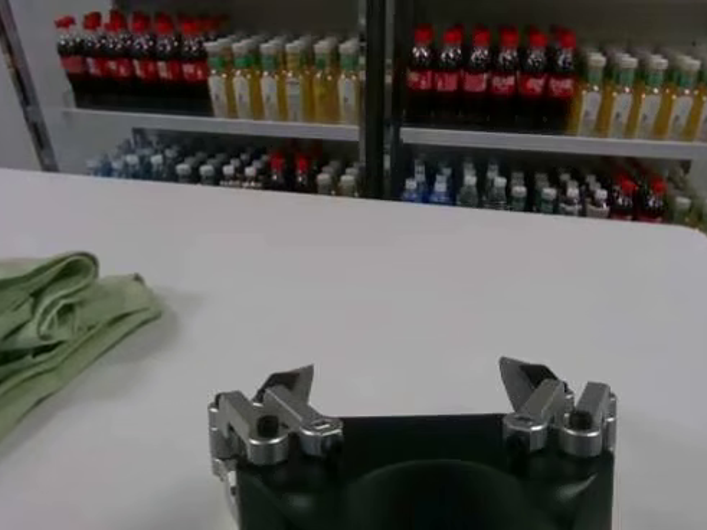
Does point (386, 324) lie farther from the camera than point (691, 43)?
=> Nope.
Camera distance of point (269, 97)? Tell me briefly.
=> Approximately 1.32 metres.
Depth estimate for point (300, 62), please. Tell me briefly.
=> 1.28 metres.
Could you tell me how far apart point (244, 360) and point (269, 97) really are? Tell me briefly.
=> Around 1.10 metres.
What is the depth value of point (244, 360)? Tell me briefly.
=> It's roughly 0.36 metres from the lens.
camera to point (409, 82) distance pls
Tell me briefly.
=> Around 1.22 metres.
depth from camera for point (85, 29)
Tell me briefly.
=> The camera is 1.38 metres from point (85, 29).
